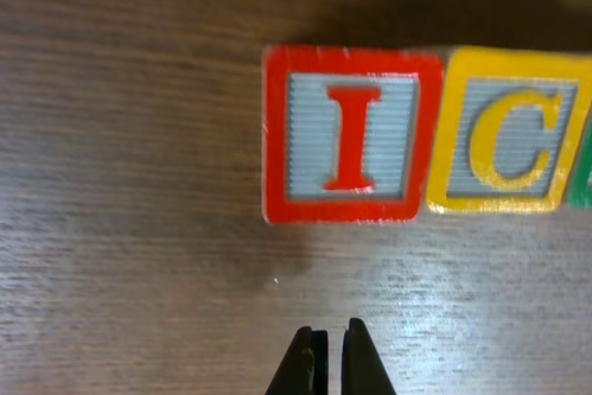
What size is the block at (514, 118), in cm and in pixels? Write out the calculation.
Real size ≈ 3.0 cm
Endpoints: (499, 211), (526, 51)
Size in the image = √((526 - 499)² + (211 - 51)²) = 162 px
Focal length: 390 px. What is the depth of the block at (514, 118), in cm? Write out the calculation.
Distance from the camera = focal length × real size / size in the image = 390 × 3.0 / 162 = 7.2 cm
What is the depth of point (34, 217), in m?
0.094
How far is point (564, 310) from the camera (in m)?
0.131
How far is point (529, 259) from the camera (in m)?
0.120
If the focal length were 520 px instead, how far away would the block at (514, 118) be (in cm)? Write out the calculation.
Distance from the camera = focal length × real size / size in the image = 520 × 3.0 / 162 = 9.6 cm
